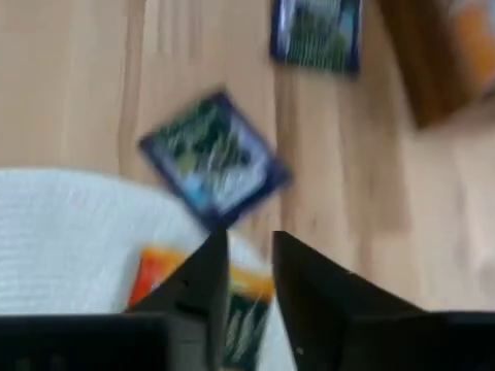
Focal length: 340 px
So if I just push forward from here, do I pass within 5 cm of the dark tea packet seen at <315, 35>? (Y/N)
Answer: N.
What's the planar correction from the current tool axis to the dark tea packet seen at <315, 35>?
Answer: Right: 5.4 cm, then up: 7.3 cm.
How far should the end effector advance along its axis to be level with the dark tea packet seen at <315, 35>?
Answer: Roughly 16.3 cm.
